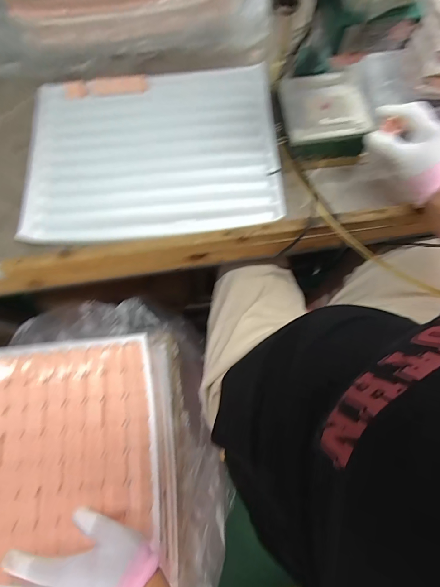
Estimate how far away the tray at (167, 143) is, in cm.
48.7
